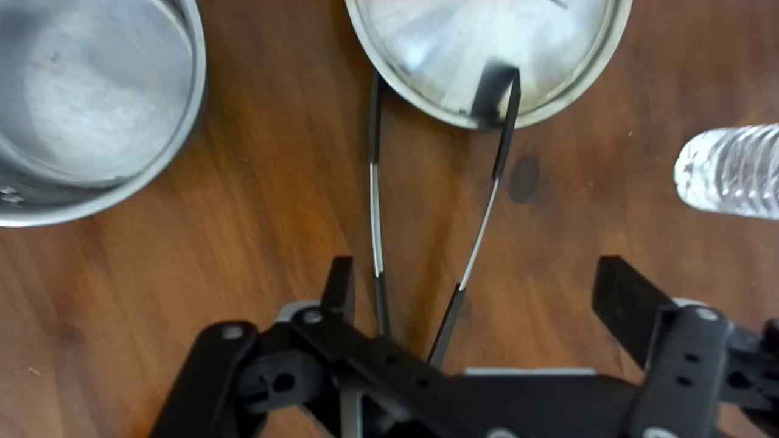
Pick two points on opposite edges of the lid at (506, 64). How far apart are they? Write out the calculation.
Actual span ≈ 15.7 cm
Endpoints: (372, 64), (606, 64)
Apparent span = 606 - 372 = 234 px
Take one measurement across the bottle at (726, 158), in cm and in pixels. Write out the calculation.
Actual span ≈ 6.2 cm
Endpoints: (726, 128), (726, 213)
Apparent span = 213 - 128 = 85 px
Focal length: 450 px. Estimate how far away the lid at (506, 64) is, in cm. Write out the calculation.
Distance from the camera = focal length · actual span / apparent span = 450 · 15.7 / 234 = 30.2 cm
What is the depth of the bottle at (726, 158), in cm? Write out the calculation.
Distance from the camera = focal length · actual span / apparent span = 450 · 6.2 / 85 = 32.8 cm
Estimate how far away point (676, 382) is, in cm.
8.4
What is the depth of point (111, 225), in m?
0.275
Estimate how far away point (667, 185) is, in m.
0.356
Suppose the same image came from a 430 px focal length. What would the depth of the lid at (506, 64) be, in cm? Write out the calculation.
Distance from the camera = focal length · actual span / apparent span = 430 · 15.7 / 234 = 28.9 cm
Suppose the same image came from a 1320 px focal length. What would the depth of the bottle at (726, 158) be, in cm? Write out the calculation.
Distance from the camera = focal length · actual span / apparent span = 1320 · 6.2 / 85 = 96.3 cm
